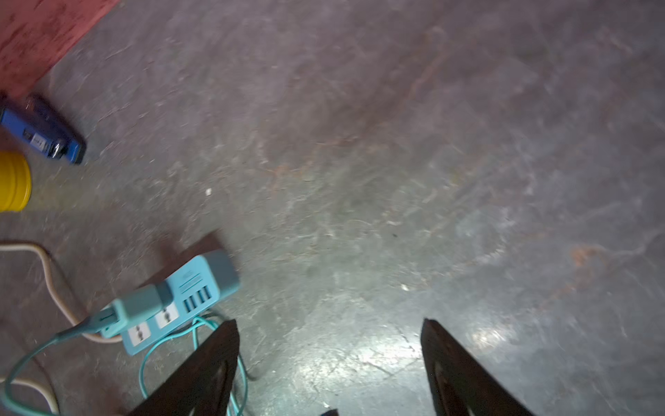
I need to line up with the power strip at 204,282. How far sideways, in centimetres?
Looks like 12.9 centimetres to the left.
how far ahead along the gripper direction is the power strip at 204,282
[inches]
Roughly 4.6 inches ahead of the tips.
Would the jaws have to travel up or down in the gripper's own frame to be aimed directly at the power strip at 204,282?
The gripper should go down.
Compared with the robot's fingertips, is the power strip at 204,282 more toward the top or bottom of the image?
The power strip at 204,282 is closer to the top edge than the robot's fingertips.
